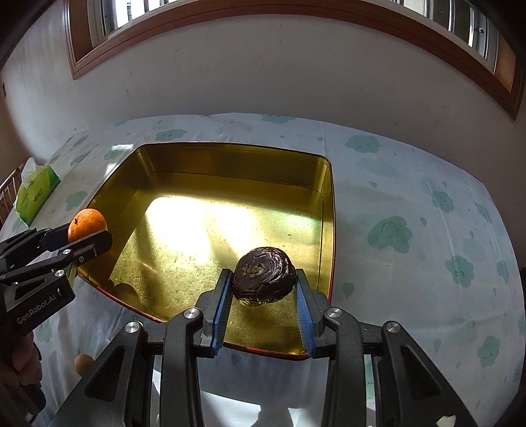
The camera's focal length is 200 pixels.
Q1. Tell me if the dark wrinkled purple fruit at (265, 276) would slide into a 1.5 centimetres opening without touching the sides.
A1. No

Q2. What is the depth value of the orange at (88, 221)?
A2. That's 12.1 centimetres.

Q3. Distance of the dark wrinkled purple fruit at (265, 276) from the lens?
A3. The camera is 10.2 centimetres from the dark wrinkled purple fruit at (265, 276).

